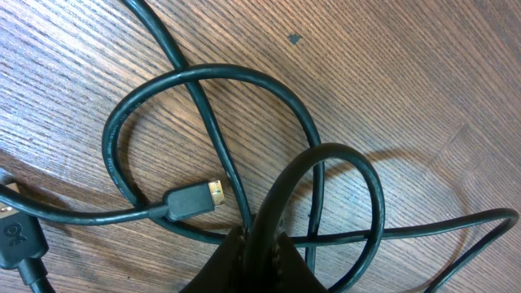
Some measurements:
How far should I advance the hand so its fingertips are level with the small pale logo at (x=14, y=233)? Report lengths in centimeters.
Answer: 0.7 centimeters
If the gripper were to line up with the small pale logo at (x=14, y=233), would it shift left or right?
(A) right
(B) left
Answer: B
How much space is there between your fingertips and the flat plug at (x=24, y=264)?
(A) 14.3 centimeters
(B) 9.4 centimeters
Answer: B
